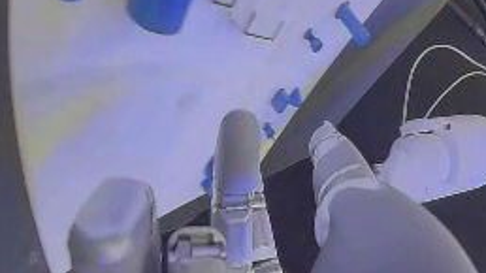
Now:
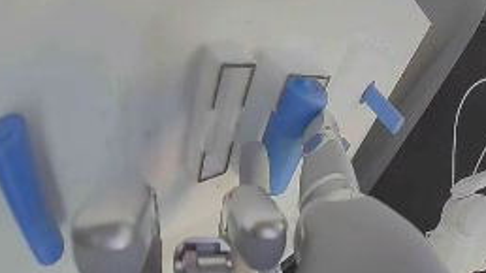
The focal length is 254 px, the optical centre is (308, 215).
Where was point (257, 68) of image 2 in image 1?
out of view
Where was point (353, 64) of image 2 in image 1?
out of view
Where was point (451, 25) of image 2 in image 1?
out of view
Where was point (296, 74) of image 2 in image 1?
out of view
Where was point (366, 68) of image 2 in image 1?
out of view
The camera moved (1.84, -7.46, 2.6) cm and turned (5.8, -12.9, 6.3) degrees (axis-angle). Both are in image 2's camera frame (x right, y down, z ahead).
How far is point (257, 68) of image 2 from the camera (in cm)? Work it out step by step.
Same point in image 1: out of view, so can't triangulate
Depth ~ 10.7 cm
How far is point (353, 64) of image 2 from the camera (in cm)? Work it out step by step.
Same point in image 1: out of view, so can't triangulate
Depth ~ 19.3 cm
